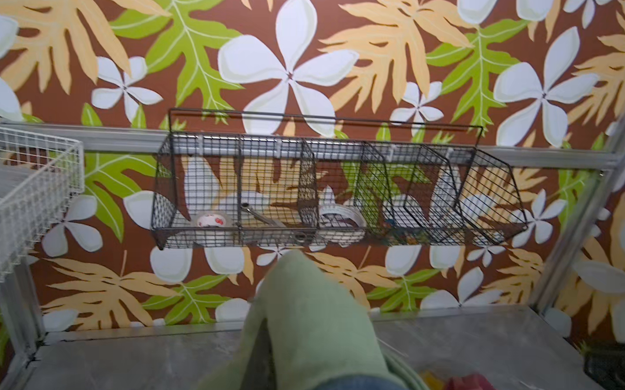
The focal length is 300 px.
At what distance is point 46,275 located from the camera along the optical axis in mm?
527

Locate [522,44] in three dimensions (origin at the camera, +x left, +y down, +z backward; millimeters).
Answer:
(-372, -254, -558)

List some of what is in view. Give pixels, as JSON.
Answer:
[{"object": "white wire basket", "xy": [51, 184]}]

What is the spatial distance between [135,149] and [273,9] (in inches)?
11.73

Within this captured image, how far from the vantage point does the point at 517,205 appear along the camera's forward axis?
0.732m

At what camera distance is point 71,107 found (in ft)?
1.363

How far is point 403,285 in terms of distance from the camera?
2.504 ft

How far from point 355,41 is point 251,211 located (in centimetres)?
32.0

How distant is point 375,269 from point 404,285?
9.8cm

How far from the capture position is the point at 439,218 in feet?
2.279

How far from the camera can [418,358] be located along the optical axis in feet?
2.187

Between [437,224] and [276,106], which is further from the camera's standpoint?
[437,224]

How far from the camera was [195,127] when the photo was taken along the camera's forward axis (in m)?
0.474

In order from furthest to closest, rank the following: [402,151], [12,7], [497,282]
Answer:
[497,282], [402,151], [12,7]

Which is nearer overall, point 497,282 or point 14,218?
point 14,218

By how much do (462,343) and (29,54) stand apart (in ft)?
3.116

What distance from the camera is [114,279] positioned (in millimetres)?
567

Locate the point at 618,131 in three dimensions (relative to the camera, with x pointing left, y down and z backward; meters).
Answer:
(-0.641, -0.131, -0.696)
